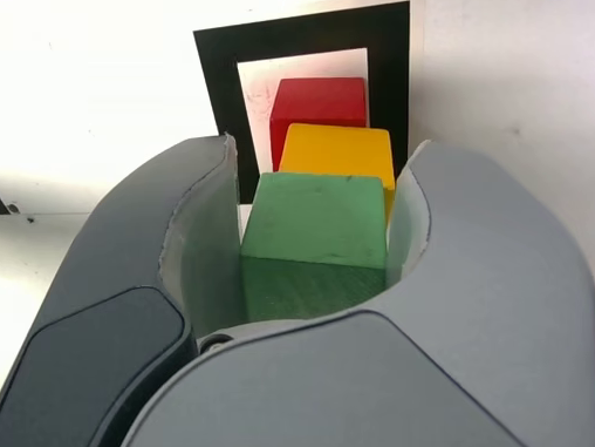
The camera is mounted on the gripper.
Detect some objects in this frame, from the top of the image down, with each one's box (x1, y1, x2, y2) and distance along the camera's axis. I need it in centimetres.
- red block: [269, 77, 367, 171]; 19.8 cm
- yellow block: [279, 123, 395, 219]; 17.4 cm

